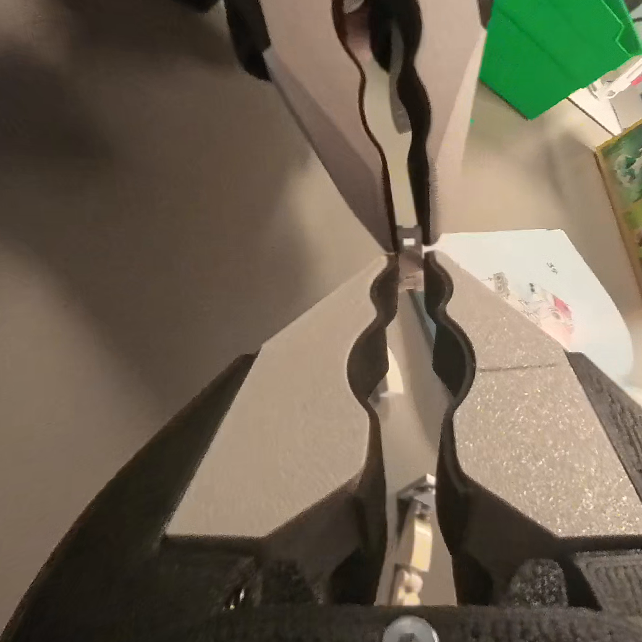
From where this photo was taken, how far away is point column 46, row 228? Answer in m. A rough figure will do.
I'd estimate 0.16 m.
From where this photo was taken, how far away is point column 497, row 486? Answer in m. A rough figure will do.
I'd estimate 0.07 m.
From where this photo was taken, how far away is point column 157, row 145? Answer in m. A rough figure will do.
I'd estimate 0.20 m.
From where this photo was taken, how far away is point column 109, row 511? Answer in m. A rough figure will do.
I'd estimate 0.08 m.
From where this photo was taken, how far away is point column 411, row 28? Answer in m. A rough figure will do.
I'd estimate 0.14 m.
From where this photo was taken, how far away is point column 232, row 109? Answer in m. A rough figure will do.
I'd estimate 0.22 m.
